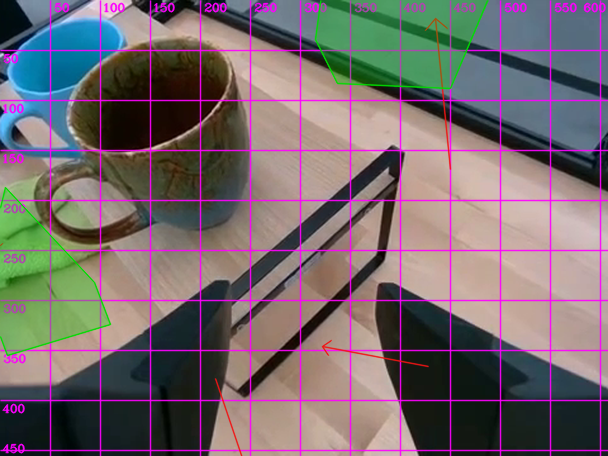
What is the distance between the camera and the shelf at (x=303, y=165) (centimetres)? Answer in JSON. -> {"value_cm": 33.0}
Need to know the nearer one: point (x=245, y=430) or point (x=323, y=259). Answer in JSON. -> {"value": "point (x=245, y=430)"}
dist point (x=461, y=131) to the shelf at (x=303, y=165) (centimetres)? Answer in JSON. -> {"value_cm": 29.8}
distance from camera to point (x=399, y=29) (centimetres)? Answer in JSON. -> {"value_cm": 221.2}
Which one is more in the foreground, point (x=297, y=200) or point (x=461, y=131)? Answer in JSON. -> {"value": "point (x=297, y=200)"}
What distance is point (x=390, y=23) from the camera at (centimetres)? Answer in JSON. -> {"value_cm": 224.5}
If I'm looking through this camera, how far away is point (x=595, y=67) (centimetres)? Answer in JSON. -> {"value_cm": 195.3}
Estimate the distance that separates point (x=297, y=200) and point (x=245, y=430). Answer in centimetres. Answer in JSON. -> {"value_cm": 22.0}
